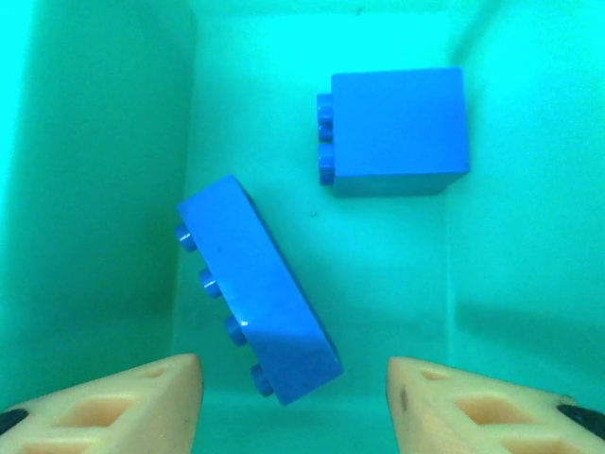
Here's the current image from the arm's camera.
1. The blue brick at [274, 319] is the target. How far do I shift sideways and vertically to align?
Just 8 millimeters left and 7 millimeters up.
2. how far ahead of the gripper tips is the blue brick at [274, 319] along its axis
About 12 millimeters, forward only.
